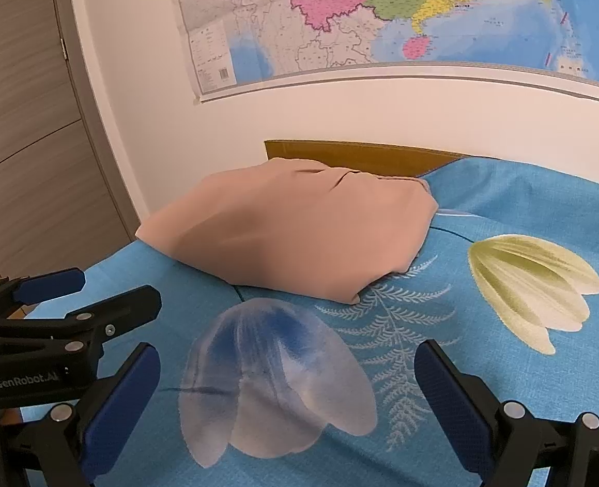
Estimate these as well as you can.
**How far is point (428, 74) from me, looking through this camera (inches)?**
13.8

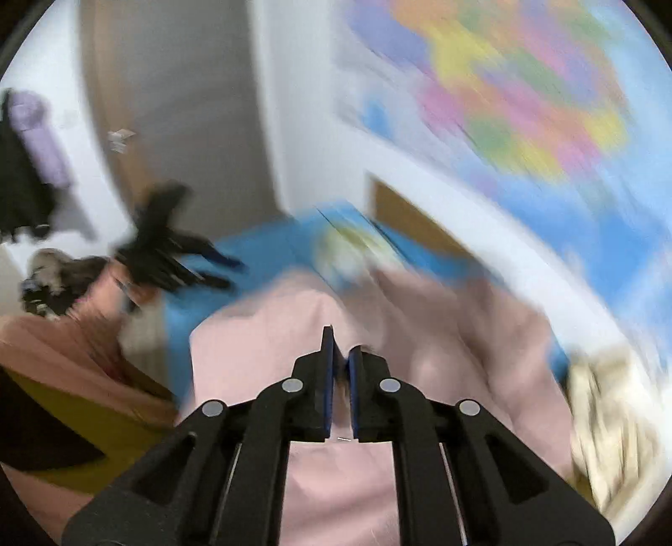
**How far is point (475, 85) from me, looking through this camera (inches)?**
10.0

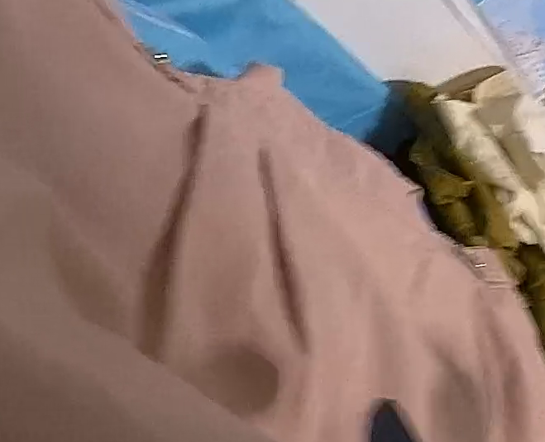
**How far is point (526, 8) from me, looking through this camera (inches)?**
15.0

